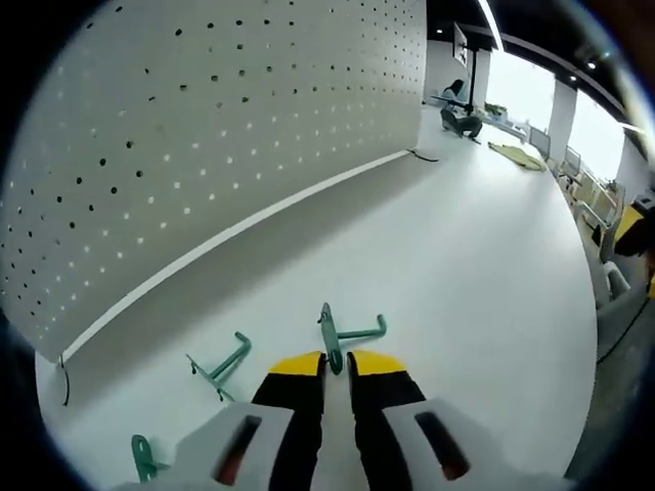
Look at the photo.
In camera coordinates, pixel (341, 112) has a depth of 21.9 centimetres.
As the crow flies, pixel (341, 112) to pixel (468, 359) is 27.4 centimetres.
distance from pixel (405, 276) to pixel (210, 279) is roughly 16.6 centimetres
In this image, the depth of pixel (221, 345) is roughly 12.6 centimetres.
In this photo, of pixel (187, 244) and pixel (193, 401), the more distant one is pixel (187, 244).
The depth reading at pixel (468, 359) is 11.4 centimetres.
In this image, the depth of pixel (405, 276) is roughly 16.9 centimetres.
